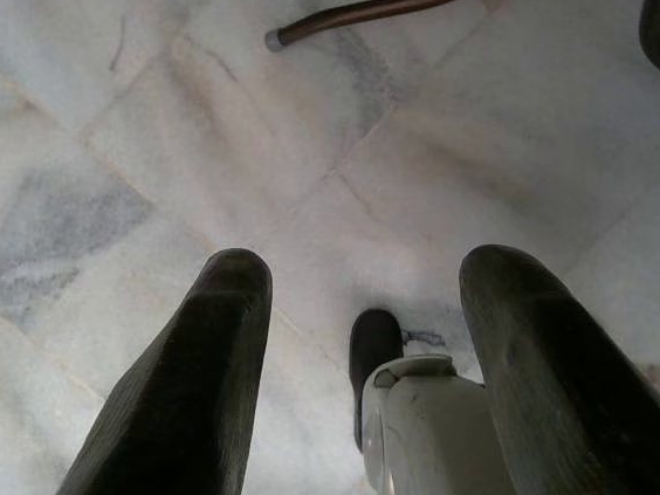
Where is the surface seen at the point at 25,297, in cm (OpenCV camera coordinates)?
(-41.3, 6.8, 64.7)

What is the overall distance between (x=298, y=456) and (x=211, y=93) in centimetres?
50.5

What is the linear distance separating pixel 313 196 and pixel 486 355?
56.2 cm

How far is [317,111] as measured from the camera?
647 millimetres

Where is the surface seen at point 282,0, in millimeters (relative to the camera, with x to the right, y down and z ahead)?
(-64, -335, 647)

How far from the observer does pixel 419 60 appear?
2.120 ft

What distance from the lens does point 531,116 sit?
64.5cm

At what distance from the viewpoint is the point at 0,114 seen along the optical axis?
0.654 m

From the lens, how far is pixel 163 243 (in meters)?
0.645

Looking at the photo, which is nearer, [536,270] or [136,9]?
[536,270]

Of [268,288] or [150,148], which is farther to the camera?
[150,148]

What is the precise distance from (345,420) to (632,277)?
0.437m

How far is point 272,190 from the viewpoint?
0.646 meters

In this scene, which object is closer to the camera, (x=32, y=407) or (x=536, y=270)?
(x=536, y=270)

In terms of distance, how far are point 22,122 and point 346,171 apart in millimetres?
447

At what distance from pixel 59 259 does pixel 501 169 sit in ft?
2.009

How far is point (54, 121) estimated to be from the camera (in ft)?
2.139

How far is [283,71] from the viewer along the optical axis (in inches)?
25.53

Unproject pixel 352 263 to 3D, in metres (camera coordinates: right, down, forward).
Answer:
(0.031, 0.022, 0.641)

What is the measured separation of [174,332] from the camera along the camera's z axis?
2.64 inches

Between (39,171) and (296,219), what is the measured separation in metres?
0.355
